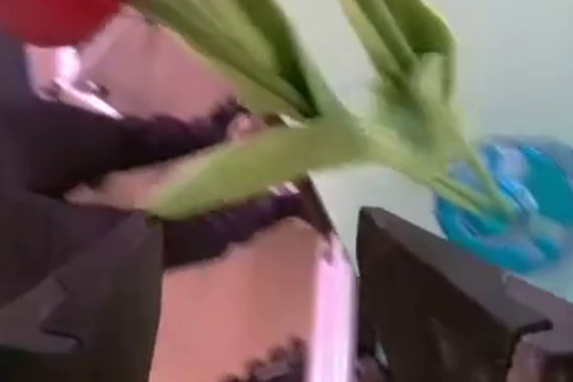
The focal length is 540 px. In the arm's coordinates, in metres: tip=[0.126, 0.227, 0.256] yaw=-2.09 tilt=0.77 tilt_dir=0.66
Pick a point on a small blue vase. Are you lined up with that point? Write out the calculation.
Small blue vase: at (545, 178)
Where the gripper would land if lowered straight down: (532, 144)
Offset right in the image ≈ 0.011 m
Offset up in the image ≈ -0.015 m
Image right, in the arm's axes = (cos(yaw), sin(yaw)) = (cos(-2.09), sin(-2.09)) = (-0.496, -0.868)
Image up, in the arm's axes = (-sin(yaw), cos(yaw)) = (0.868, -0.496)
Move = offset right * image right + offset up * image up = 0.011 * (-0.496, -0.868) + (-0.015) * (0.868, -0.496) = (-0.018, -0.002) m
Goal = tip + move = (0.126, 0.227) + (-0.018, -0.002) = (0.108, 0.225) m
Length of the move = sqrt((-0.018)^2 + (-0.002)^2) = 0.018 m
Lined up (within 0.02 m)? 0.018 < 0.02, so yes
